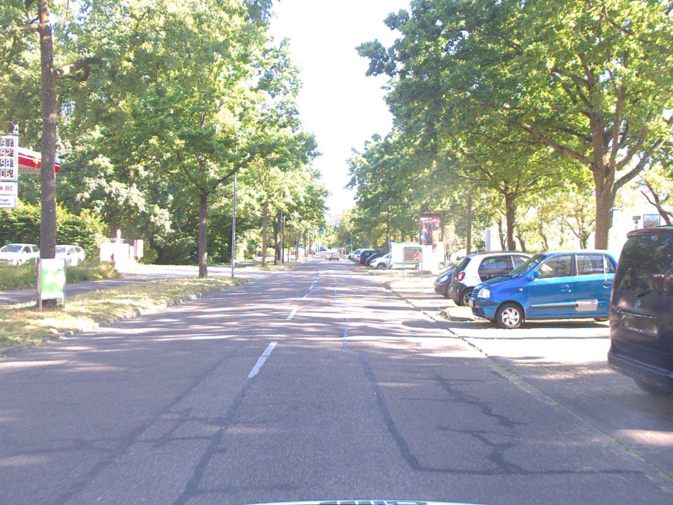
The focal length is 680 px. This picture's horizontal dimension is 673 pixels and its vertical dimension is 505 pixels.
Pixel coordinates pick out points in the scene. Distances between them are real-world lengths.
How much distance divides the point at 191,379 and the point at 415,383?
8.85 feet

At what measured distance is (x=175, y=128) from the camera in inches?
1156

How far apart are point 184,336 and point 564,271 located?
8245mm

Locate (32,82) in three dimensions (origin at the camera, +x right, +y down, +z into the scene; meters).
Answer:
(-8.20, -4.37, 18.29)

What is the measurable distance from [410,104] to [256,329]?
13.6 metres

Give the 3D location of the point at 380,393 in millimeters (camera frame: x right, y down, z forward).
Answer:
(478, 1480, 7502)

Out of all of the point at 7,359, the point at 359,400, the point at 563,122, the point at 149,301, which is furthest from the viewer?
the point at 563,122

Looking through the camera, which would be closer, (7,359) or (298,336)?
(7,359)

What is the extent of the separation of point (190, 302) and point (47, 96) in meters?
8.79

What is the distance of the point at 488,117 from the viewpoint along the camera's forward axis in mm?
22483

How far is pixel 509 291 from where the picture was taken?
14.1m

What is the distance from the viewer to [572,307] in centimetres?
1409

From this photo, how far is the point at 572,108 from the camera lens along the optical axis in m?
23.2

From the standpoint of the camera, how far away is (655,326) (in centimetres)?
663

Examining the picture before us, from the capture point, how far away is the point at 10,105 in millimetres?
19470

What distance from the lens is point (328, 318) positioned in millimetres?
15595

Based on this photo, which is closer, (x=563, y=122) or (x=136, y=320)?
(x=136, y=320)

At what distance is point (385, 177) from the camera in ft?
238

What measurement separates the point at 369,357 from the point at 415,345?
169cm

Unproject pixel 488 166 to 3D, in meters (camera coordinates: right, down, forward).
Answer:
(7.61, -4.11, 33.92)

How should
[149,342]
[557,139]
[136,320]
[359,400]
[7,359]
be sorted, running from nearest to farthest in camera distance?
[359,400] < [7,359] < [149,342] < [136,320] < [557,139]

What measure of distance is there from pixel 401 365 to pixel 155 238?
171 feet
